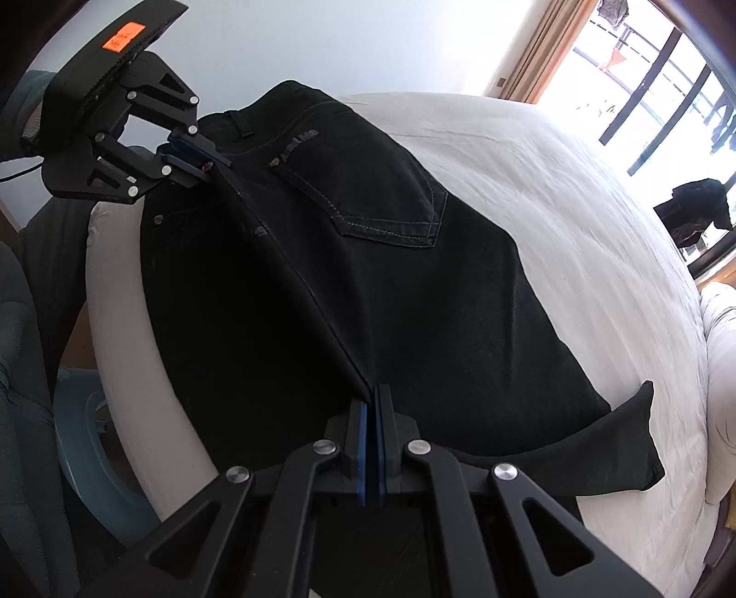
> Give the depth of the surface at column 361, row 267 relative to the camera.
The depth is 16.6 cm.
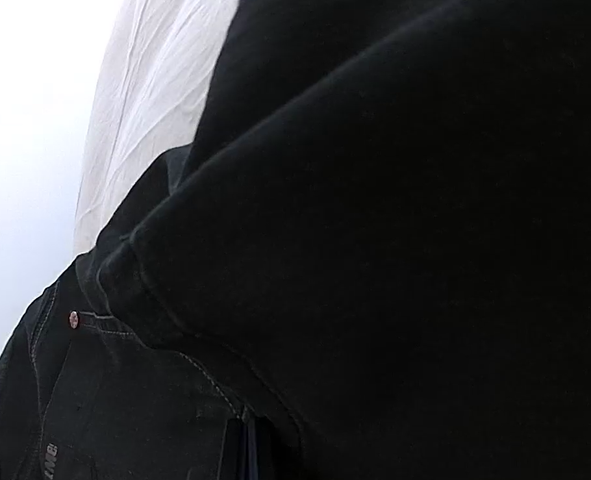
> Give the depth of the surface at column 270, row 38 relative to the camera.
The depth is 9.3 cm.
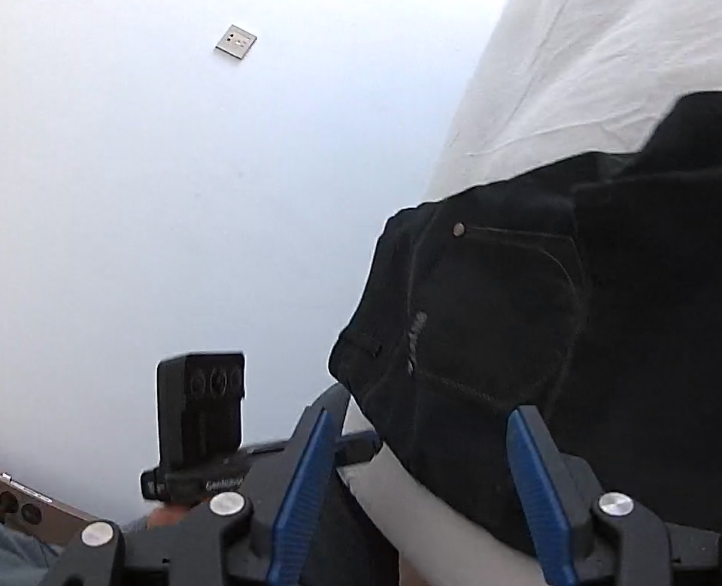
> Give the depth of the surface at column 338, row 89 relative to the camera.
The depth is 117.2 cm.
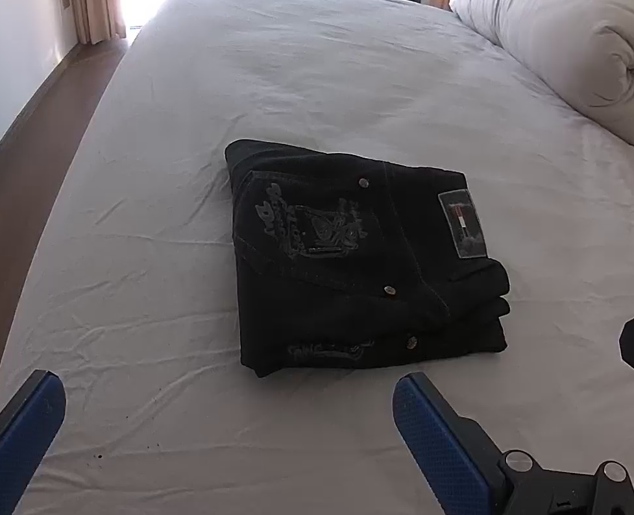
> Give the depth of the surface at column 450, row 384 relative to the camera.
The depth is 35.0 cm.
